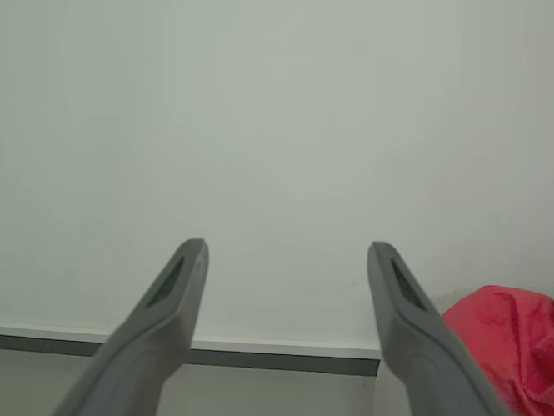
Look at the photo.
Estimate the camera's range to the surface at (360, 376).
about 797 millimetres
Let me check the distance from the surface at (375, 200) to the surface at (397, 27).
about 263 millimetres
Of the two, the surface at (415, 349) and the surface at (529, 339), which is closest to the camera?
the surface at (415, 349)
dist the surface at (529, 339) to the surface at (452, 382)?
about 286 millimetres
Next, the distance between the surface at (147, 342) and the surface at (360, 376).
about 806 millimetres
